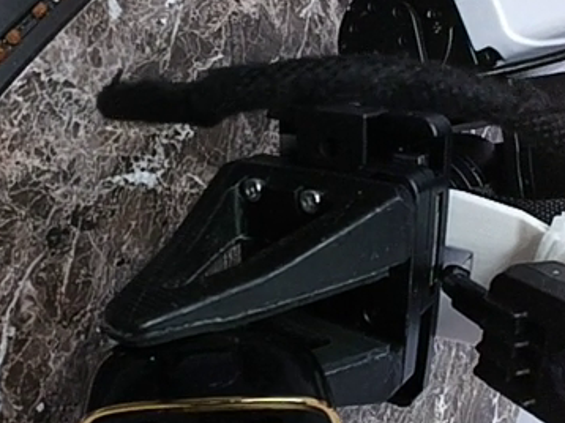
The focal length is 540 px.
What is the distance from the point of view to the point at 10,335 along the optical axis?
214mm

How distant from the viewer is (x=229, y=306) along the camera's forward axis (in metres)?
0.12

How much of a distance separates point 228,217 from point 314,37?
26.7 centimetres

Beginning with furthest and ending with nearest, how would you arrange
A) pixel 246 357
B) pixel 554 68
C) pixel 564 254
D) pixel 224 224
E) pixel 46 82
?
pixel 46 82 → pixel 554 68 → pixel 224 224 → pixel 564 254 → pixel 246 357

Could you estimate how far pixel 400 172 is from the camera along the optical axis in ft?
0.48

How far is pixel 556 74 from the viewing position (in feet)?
0.65

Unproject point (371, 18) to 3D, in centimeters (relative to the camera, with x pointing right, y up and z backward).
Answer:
(4.0, 8.6, -22.8)

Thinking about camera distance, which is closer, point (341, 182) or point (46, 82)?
point (341, 182)

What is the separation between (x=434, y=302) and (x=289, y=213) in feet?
0.19

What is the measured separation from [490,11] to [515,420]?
2.053 feet

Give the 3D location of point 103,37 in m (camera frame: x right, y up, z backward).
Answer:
(-0.092, 0.091, -0.260)

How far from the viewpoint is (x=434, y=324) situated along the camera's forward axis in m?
0.18

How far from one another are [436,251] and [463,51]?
0.312ft

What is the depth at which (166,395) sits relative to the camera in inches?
3.88

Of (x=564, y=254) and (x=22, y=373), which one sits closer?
(x=564, y=254)

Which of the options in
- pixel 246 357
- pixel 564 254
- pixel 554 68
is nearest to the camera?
pixel 246 357

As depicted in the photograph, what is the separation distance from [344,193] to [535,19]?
12.1cm

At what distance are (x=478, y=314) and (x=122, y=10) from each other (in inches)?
9.18

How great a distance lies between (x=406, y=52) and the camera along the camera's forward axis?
0.22 meters

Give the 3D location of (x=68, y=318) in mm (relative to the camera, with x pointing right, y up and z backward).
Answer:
(-100, -49, -236)

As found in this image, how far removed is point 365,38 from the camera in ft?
0.76

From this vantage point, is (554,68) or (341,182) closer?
(341,182)

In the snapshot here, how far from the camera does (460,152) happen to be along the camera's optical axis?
223 millimetres
